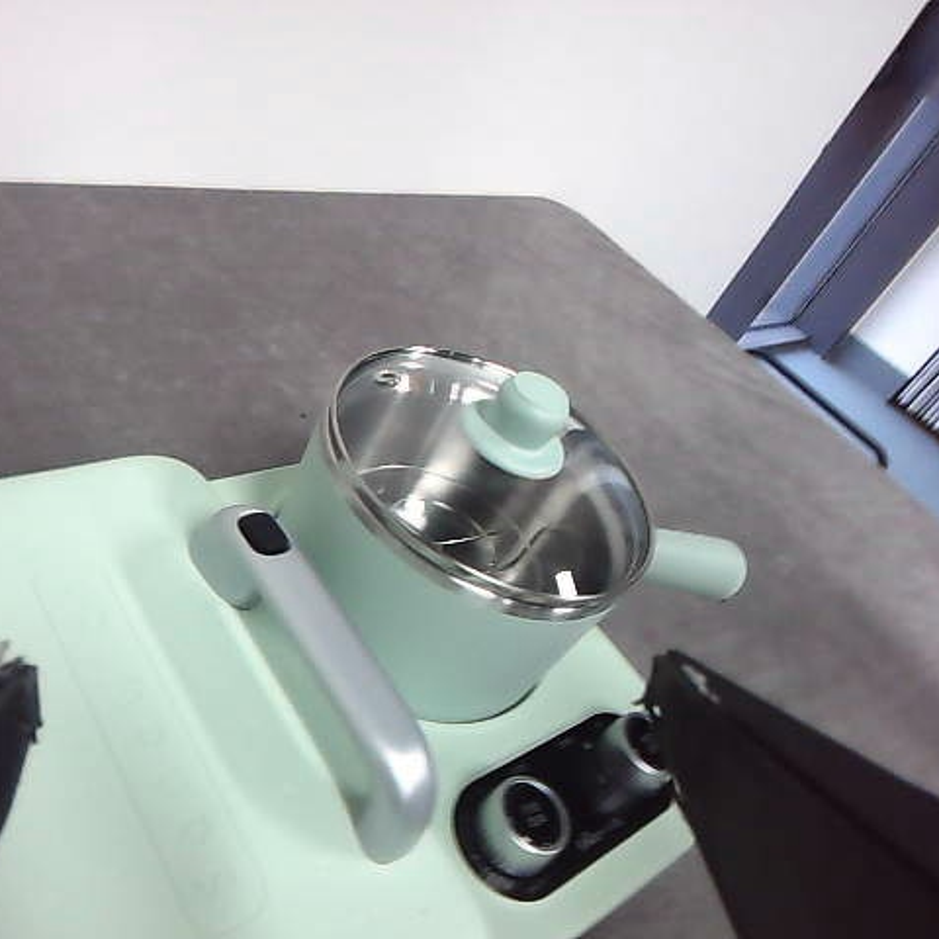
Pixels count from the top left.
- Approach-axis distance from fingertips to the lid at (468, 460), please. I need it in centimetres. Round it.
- about 25 centimetres
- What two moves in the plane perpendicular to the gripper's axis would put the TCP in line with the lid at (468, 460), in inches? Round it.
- 2 inches to the right, then 2 inches down
